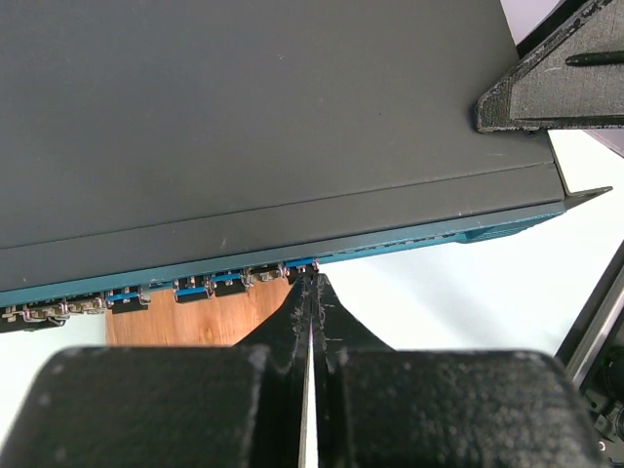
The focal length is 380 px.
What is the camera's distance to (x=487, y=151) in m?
0.15

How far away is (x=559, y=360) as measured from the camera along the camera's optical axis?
44.1 centimetres

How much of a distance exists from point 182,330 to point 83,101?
31.5 cm

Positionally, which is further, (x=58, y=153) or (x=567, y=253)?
(x=567, y=253)

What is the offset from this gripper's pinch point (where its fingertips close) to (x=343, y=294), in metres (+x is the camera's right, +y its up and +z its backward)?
(0.035, -0.050, -0.297)

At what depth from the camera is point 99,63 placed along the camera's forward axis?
0.505 feet

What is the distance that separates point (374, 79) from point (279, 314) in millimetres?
107

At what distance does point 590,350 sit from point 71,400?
55.3cm

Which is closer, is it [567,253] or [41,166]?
[41,166]

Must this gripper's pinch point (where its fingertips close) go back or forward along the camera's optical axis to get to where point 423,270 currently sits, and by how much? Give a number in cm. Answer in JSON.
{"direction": "forward", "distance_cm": 30.7}

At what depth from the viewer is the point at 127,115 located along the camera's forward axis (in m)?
0.15

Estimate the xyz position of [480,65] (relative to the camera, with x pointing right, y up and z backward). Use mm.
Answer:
(70, 73, -160)

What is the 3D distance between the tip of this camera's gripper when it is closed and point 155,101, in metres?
0.09

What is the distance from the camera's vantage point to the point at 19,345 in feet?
1.38

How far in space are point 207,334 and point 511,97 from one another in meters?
0.37

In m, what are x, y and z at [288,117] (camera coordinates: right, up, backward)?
(-0.011, 0.047, -0.150)

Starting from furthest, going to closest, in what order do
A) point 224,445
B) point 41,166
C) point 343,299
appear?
point 343,299 > point 41,166 > point 224,445

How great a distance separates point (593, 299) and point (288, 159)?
48.1 centimetres

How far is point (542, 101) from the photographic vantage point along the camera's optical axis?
0.14 metres

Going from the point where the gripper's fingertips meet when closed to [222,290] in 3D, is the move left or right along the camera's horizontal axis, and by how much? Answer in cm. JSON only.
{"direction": "left", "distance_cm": 3.4}

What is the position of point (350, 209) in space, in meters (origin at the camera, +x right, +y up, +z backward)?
(0.013, 0.011, -0.143)

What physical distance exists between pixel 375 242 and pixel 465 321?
0.35 meters

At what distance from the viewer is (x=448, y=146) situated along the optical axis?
0.15 m

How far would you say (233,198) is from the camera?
5.62 inches

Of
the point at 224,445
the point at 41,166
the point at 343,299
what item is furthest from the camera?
the point at 343,299

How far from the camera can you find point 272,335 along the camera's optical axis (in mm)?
86
